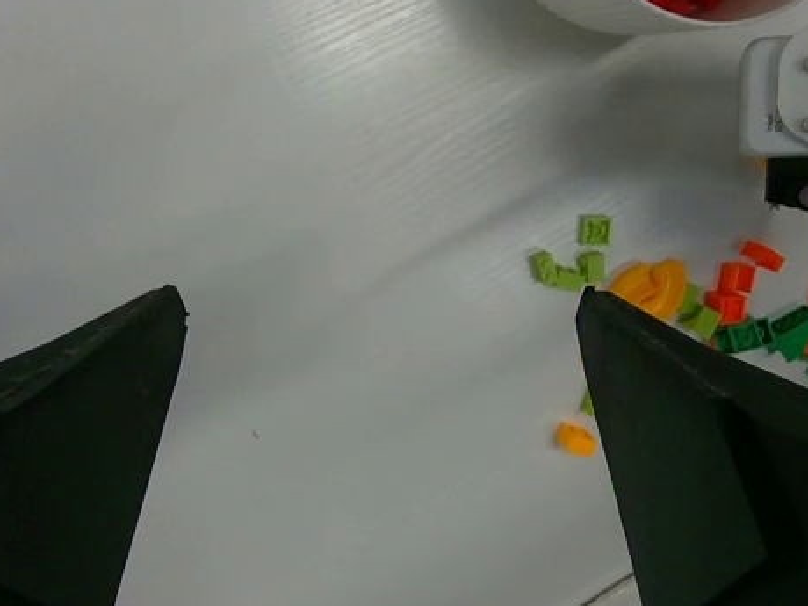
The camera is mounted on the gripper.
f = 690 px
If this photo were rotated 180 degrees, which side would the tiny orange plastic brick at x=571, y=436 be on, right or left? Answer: left
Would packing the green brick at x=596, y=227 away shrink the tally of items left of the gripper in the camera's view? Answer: no
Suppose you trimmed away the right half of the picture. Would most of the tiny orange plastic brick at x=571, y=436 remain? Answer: no
